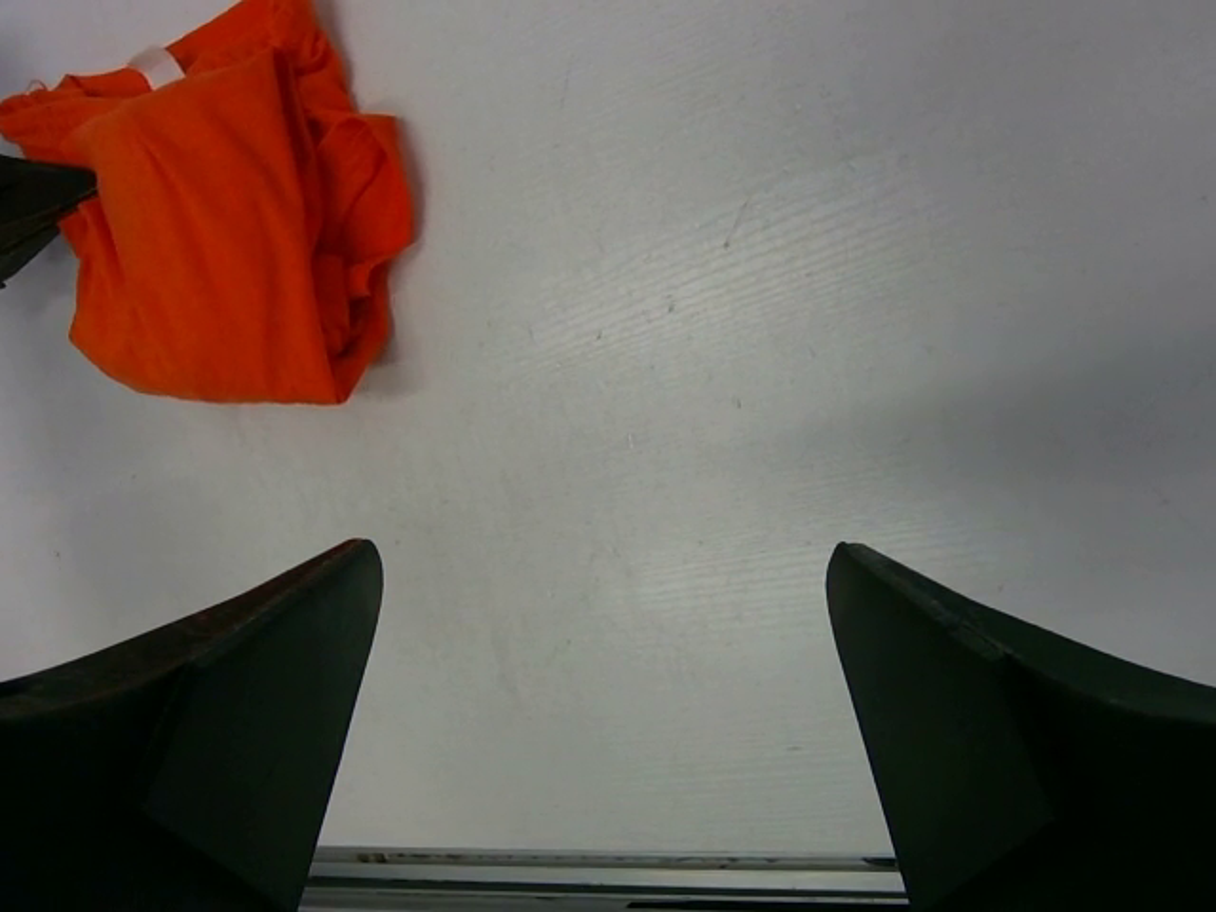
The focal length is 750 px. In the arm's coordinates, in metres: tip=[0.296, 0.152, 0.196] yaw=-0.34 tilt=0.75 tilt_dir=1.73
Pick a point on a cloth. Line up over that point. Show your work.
Cloth: pixel (242, 228)
Where the gripper would land: (775, 405)
Error right in the picture ~ -0.255 m
Error up in the picture ~ 0.075 m
Picture right, in the arm's axes = (cos(yaw), sin(yaw)) = (cos(-0.34), sin(-0.34)) = (0.943, -0.333)
Picture up, in the arm's axes = (-sin(yaw), cos(yaw)) = (0.333, 0.943)
Move = error right * picture right + error up * picture up = -0.255 * (0.943, -0.333) + 0.075 * (0.333, 0.943) = (-0.215, 0.156) m
Target = tip + move = (0.296, 0.152) + (-0.215, 0.156) = (0.081, 0.308) m
Distance to move = sqrt((-0.215)**2 + 0.156**2) = 0.266 m
Lined up already (within 0.02 m)? 0.266 >= 0.02, so no
